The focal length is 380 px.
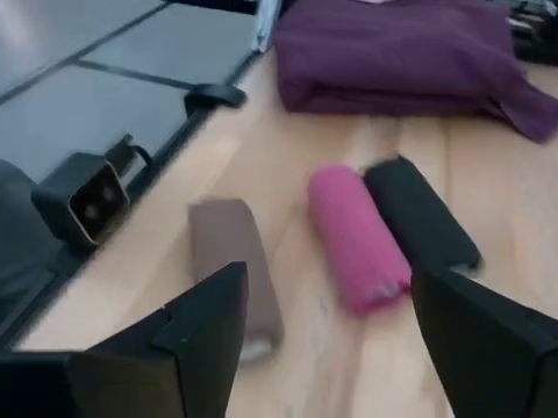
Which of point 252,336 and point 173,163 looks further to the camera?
point 173,163

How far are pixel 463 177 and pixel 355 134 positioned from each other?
0.102 meters

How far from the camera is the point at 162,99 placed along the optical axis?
1.835 m

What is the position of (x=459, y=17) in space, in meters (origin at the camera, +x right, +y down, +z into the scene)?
(0.182, -0.192, 0.371)

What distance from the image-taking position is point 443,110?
368mm

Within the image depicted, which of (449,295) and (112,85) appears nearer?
(449,295)

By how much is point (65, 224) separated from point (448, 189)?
27.7 cm

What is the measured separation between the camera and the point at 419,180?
0.266 metres

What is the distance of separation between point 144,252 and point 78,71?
2.097m

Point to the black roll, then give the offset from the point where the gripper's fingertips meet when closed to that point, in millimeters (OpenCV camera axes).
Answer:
[419, 215], offset (77, -15, 135)

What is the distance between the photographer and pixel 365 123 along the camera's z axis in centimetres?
36.3

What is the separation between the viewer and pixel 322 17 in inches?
15.35

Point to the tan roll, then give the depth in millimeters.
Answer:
(227, 238), 226 millimeters

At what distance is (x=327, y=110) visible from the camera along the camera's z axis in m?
0.367

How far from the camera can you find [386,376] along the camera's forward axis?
201 mm

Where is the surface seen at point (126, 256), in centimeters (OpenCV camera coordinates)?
(-10.1, 3.1, 25.2)

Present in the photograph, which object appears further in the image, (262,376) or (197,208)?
(197,208)

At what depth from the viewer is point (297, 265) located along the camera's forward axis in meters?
0.250

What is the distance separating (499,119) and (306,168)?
21.7cm

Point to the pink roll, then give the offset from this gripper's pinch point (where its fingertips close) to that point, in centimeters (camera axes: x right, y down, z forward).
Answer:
(357, 237), offset (3.3, -0.2, 11.9)
